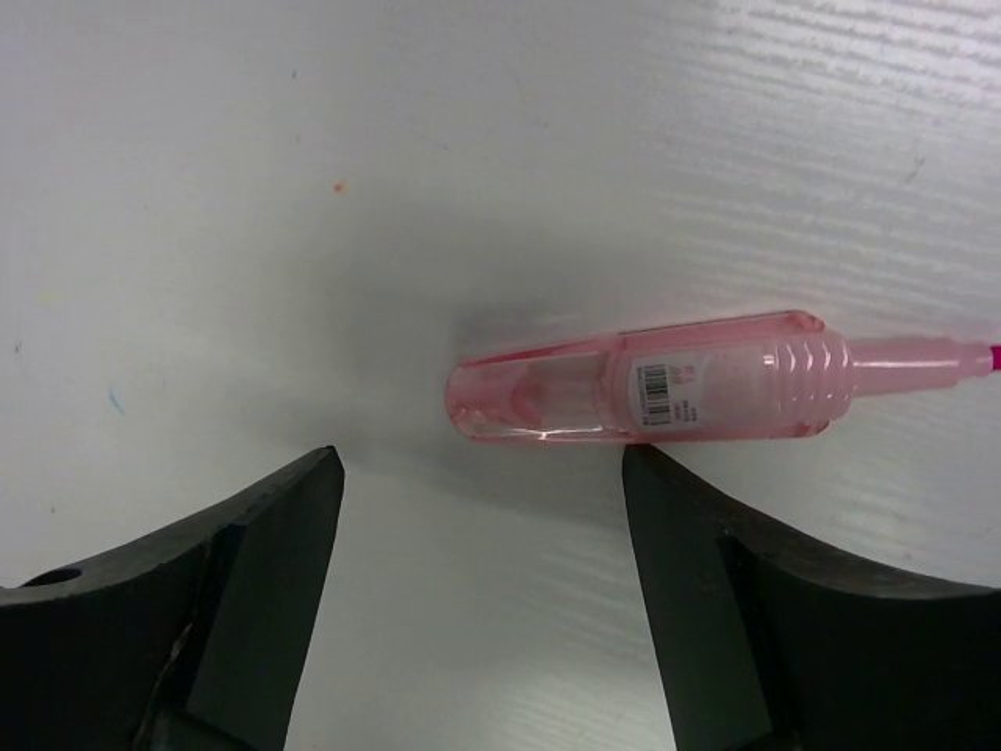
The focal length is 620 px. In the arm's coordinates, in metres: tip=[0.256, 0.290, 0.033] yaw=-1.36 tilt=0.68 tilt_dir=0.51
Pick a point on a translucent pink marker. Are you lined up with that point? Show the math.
Translucent pink marker: pixel (759, 376)
Where the gripper would land if it went straight down: (492, 446)
Gap right in the picture ≈ 0.062 m
Gap up in the picture ≈ 0.023 m
Picture right, in the arm's axes = (cos(yaw), sin(yaw)) = (cos(-1.36), sin(-1.36)) = (0.209, -0.978)
Picture up, in the arm's axes = (-sin(yaw), cos(yaw)) = (0.978, 0.209)
Move = gap right × picture right + gap up × picture up = 0.062 × (0.209, -0.978) + 0.023 × (0.978, 0.209) = (0.035, -0.056) m
Goal = tip + move = (0.256, 0.290) + (0.035, -0.056) = (0.291, 0.234) m
Length of the move = √(0.035² + (-0.056)²) = 0.066 m
Lined up (within 0.02 m)? 0.066 ≥ 0.02, so no
